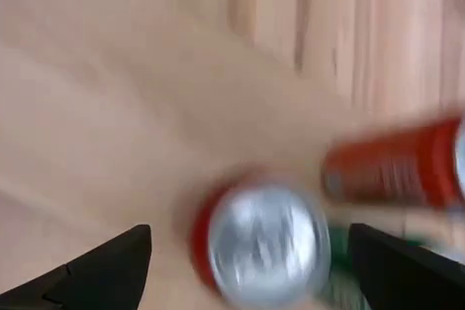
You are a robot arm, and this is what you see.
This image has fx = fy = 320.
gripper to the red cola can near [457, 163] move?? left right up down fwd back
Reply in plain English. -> Go 112 millimetres right, 5 millimetres up and 63 millimetres forward.
